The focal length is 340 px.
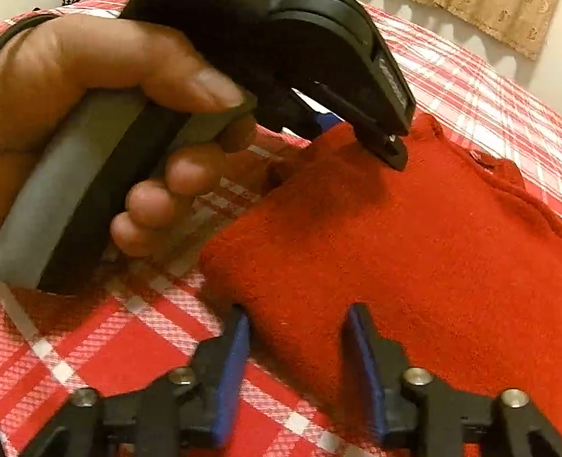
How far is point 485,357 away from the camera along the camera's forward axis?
0.12 meters

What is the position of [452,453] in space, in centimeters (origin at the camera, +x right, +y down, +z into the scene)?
(3.3, 4.5, 4.8)

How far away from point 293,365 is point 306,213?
6.4cm

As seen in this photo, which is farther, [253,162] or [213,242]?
[253,162]

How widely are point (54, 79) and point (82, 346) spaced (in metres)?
0.09

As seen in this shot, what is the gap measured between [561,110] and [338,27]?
7.041ft

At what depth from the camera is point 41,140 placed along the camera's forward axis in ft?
0.29

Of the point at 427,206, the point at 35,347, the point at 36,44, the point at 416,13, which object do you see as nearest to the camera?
the point at 36,44

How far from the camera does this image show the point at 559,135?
54.0 cm

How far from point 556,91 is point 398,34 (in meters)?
1.49

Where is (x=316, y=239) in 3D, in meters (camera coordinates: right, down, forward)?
(0.015, 0.005, 0.139)

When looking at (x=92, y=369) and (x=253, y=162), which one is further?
(x=253, y=162)

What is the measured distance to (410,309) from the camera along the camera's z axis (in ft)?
0.43

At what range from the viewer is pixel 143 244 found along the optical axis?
0.367ft

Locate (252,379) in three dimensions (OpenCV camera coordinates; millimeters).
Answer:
(-10, 53, 110)

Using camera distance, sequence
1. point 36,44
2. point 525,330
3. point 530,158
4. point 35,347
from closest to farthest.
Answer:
point 36,44 < point 35,347 < point 525,330 < point 530,158

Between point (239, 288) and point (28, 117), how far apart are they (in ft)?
0.31

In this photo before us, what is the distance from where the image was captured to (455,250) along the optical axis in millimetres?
163

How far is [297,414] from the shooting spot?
103 mm

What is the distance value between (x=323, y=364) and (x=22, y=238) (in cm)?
11.1

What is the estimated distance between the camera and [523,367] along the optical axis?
0.392 ft

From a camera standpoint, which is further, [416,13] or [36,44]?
[416,13]

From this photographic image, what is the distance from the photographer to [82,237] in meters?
0.10
